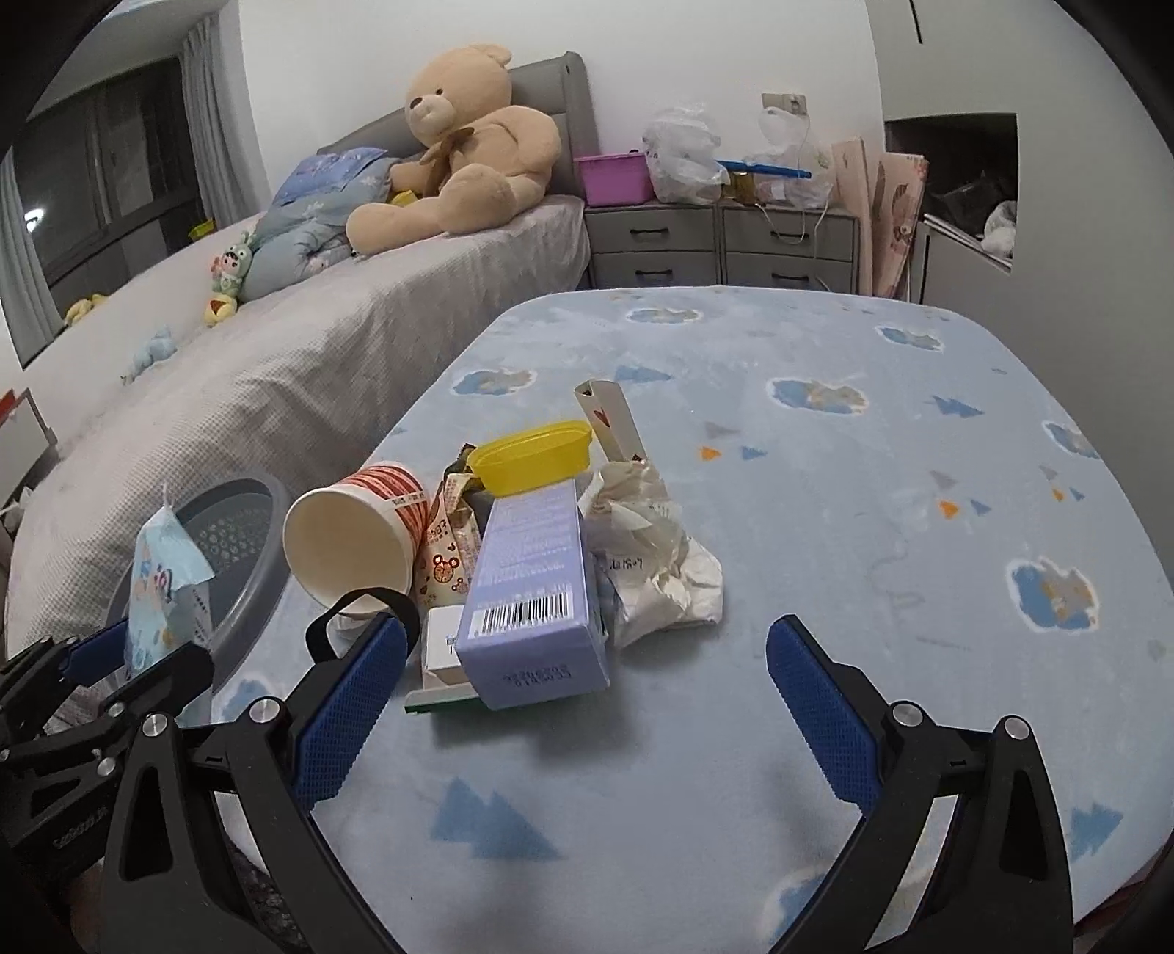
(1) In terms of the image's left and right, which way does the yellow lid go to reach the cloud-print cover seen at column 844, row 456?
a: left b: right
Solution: b
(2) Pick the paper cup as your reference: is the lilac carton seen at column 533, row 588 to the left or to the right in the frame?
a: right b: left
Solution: a
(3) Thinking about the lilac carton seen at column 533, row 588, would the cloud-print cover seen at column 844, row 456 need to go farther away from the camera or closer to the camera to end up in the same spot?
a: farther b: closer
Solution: b
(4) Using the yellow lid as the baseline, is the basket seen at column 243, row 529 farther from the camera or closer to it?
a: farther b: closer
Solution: a
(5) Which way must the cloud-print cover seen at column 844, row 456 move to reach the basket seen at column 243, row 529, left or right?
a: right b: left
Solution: b
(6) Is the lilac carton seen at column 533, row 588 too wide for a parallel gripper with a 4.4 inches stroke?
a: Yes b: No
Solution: b
